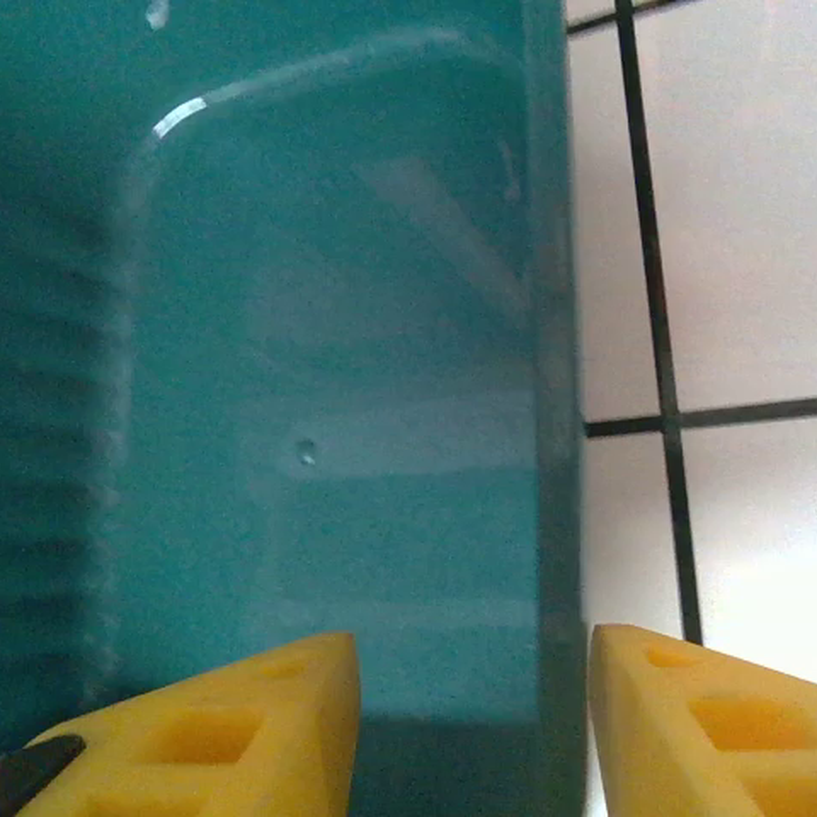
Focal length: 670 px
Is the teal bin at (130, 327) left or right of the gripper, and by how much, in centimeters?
10.6cm to the left
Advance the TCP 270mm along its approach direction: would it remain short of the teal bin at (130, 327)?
no
